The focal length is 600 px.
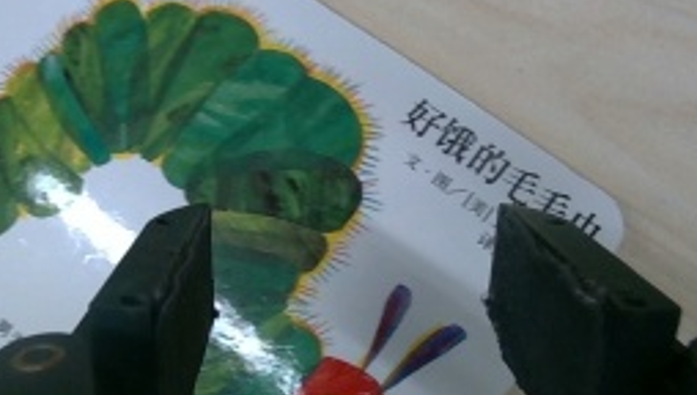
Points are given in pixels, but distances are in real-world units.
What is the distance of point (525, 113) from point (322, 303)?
0.075 meters

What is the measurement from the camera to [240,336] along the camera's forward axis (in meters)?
0.166

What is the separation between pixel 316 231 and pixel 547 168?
0.064 metres

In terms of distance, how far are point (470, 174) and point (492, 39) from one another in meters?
0.038

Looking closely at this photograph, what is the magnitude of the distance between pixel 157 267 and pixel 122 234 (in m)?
0.105

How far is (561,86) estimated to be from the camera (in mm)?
164

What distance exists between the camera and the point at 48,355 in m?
0.065

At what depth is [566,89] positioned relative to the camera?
6.46 inches

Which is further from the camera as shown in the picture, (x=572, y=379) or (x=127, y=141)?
(x=127, y=141)

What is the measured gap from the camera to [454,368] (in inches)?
6.22

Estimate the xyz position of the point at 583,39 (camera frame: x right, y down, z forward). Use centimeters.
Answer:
(6.2, -4.2, 16.5)

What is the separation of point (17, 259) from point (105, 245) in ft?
0.103

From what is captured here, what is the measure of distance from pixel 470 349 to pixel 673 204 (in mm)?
63

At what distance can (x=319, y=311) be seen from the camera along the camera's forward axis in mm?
165

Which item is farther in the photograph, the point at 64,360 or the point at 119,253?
the point at 119,253

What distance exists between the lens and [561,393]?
83mm

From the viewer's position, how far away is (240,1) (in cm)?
18.1

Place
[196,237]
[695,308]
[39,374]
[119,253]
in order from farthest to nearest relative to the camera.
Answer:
[119,253]
[695,308]
[196,237]
[39,374]

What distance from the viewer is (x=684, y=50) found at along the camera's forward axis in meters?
0.161

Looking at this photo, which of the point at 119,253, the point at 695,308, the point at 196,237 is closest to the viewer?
the point at 196,237

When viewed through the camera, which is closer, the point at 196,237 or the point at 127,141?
the point at 196,237

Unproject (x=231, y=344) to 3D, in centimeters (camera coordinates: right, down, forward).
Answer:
(-3.3, 4.2, 16.6)

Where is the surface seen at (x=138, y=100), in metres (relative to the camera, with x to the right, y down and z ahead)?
(-0.065, -0.030, 0.180)
